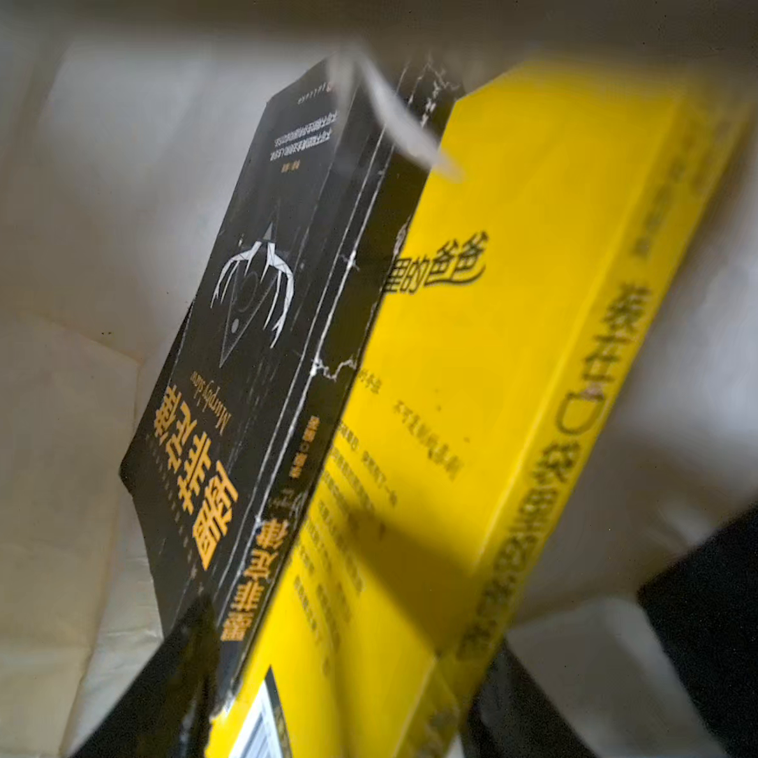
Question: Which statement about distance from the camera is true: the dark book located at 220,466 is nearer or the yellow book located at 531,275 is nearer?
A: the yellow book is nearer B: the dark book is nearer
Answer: A

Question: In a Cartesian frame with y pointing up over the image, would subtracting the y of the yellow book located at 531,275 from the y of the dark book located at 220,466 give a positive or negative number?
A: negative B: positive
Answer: A

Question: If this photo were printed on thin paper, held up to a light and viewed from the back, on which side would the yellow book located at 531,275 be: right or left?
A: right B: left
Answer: B

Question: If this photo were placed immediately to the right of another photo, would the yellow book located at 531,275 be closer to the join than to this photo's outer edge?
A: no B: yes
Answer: A

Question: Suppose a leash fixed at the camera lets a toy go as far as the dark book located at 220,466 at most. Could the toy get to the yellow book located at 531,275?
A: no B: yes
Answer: B

